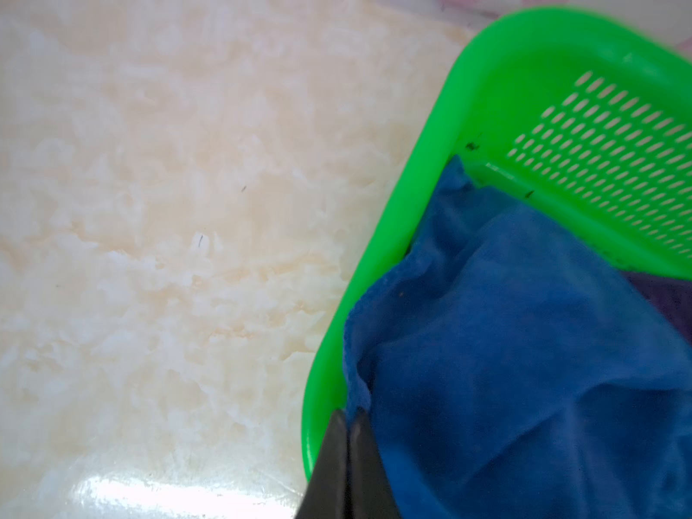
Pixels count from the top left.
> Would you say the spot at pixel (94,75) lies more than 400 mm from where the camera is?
No.
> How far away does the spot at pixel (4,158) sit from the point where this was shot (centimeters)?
20.8 cm.
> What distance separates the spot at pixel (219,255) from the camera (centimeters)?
21.4 cm.
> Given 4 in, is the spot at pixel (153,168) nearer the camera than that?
No.
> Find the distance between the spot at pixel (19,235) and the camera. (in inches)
8.0 in.
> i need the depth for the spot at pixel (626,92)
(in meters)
0.158 m.
